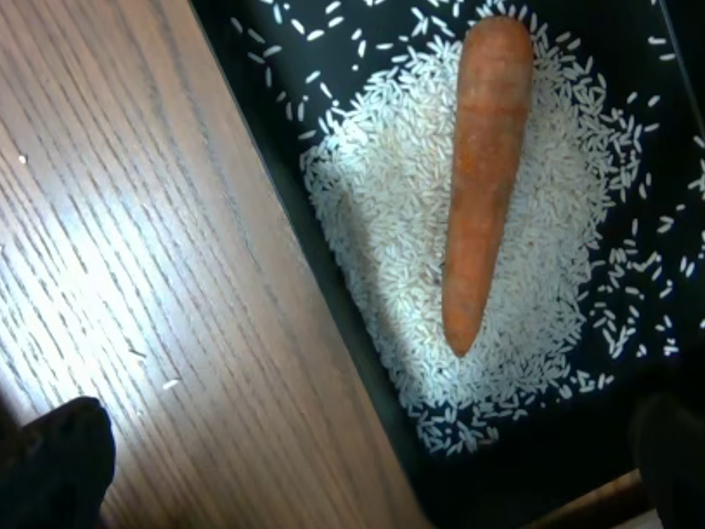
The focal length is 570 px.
the carrot at column 498, row 58 offset from gripper (L/R) = right: 46 mm
axial distance tip to the shallow black tray at column 487, row 493 = 86 mm
left or right from the jaws to the shallow black tray at column 487, row 493 = right
the carrot at column 498, row 58 vertical offset from gripper line, gripper frame = up: 38 mm
